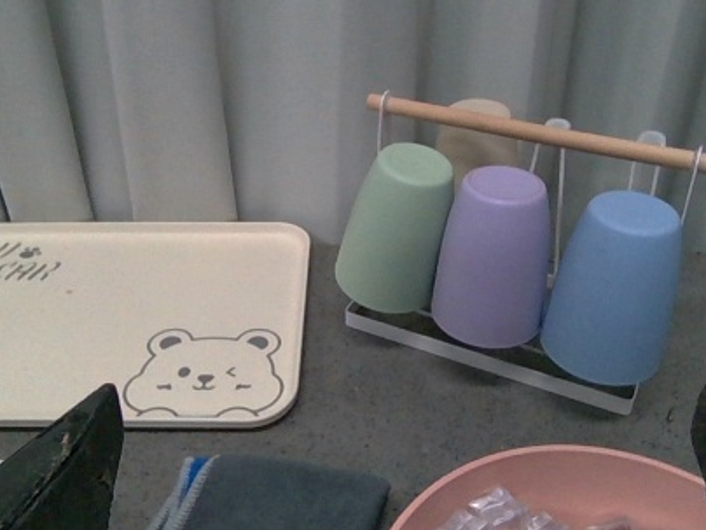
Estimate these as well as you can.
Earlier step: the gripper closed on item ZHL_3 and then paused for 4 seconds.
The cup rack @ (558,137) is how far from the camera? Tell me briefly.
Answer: It's 50.1 centimeters away.
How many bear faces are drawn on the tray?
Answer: There is one bear face drawn on the tray.
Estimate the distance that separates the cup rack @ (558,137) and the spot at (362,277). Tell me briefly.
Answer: approx 17.3 centimeters
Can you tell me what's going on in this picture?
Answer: Pastel cups hang upside down on a rack with a wooden bar, next to a cream tray with a bear drawing, a folded dark cloth and a pink bowl, all on a grey surface in front of a grey curtain.
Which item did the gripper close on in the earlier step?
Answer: The gripper closed on item ZHL_3.
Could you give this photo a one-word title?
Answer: Cups
